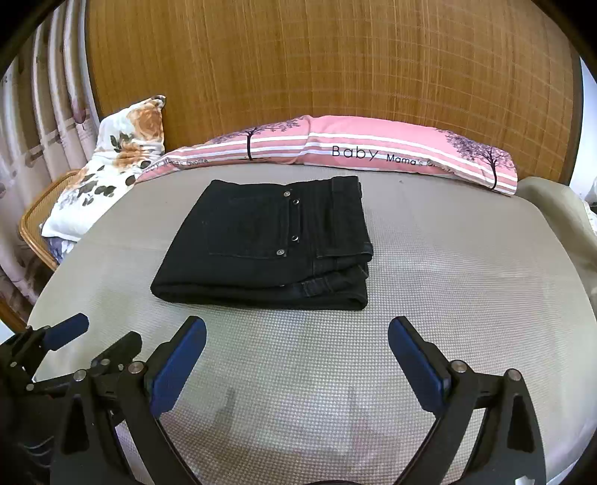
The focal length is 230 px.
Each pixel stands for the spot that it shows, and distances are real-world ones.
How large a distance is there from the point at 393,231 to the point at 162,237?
15.04 inches

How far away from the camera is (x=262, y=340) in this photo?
0.712ft

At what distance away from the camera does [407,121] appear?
0.50 meters

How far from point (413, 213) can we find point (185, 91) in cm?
76.5

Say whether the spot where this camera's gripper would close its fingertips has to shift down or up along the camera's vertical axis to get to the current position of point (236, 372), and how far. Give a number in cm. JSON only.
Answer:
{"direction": "down", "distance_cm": 7.8}

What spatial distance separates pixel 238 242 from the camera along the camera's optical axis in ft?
0.93

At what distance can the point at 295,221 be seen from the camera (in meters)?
0.29

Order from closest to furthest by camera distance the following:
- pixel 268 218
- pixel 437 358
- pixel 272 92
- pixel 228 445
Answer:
pixel 437 358 < pixel 228 445 < pixel 268 218 < pixel 272 92

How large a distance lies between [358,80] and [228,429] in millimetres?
713

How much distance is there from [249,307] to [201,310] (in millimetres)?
59

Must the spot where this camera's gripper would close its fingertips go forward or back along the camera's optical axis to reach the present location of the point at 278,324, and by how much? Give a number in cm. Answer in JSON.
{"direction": "forward", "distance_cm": 10.1}

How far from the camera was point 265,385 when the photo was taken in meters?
0.18

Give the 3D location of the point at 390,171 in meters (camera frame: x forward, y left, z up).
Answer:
(0.452, -0.203, 0.177)

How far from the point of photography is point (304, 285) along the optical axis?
0.23 m

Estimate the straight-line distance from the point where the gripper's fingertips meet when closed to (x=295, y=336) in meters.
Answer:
0.10

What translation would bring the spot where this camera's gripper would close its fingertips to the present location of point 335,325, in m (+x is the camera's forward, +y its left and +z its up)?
(0.095, -0.038, -0.037)

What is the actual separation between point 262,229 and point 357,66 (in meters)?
0.51

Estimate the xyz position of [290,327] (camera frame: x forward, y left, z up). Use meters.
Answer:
(0.227, 0.007, -0.076)

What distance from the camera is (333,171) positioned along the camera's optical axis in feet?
1.52

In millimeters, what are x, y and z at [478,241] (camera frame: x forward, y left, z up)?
(289, -296, 19)

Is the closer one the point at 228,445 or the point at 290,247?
the point at 228,445

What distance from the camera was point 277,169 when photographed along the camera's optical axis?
48.1 centimetres

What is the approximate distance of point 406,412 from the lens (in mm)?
151

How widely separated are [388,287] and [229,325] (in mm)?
184

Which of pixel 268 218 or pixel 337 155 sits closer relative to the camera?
pixel 268 218

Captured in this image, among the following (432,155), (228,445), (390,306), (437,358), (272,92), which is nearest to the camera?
(437,358)

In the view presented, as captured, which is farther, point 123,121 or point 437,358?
point 123,121
